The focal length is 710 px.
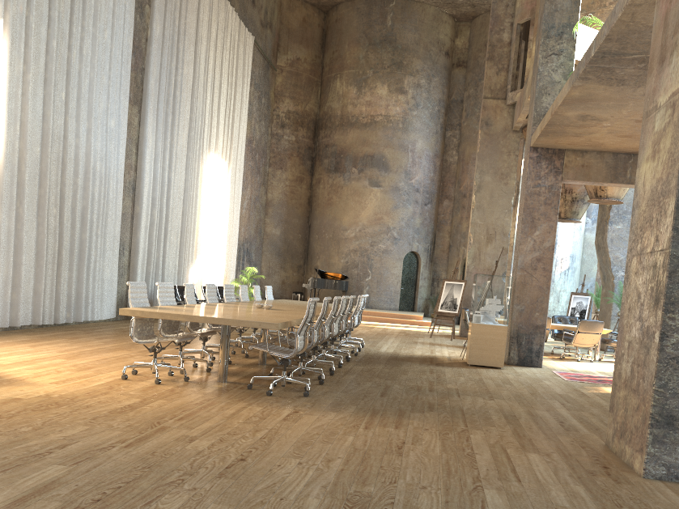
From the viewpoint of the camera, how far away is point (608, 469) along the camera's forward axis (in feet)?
16.6

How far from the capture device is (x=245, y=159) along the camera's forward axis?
2407cm

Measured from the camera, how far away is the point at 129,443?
470 centimetres

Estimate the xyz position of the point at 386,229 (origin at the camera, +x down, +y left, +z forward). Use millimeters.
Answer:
(-906, -1737, 26475)

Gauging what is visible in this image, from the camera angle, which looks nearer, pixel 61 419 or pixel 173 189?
pixel 61 419

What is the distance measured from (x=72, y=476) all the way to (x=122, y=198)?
1180 centimetres

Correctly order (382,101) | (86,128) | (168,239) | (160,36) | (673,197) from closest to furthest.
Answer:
(673,197), (86,128), (160,36), (168,239), (382,101)

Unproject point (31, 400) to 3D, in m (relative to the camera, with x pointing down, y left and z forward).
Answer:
(1.22, 2.57, 5.91)

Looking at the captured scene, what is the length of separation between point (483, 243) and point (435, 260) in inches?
336

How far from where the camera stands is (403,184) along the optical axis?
1050 inches

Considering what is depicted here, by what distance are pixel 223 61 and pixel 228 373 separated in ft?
45.6

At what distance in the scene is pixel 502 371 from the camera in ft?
37.0

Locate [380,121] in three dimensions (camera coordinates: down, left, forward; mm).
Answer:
(-4790, -1515, 26608)

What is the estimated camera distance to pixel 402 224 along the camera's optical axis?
26.6 metres

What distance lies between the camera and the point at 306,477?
423 cm

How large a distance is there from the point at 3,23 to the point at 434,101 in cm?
1875

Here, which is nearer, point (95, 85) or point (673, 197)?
point (673, 197)

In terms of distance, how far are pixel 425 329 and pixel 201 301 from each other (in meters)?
7.84

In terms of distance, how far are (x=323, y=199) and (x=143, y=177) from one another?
12.4 meters

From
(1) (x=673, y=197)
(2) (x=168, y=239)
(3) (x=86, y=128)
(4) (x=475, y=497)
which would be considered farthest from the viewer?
(2) (x=168, y=239)

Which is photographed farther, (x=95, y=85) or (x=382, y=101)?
(x=382, y=101)

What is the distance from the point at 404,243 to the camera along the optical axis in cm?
2667

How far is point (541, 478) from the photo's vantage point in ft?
15.2
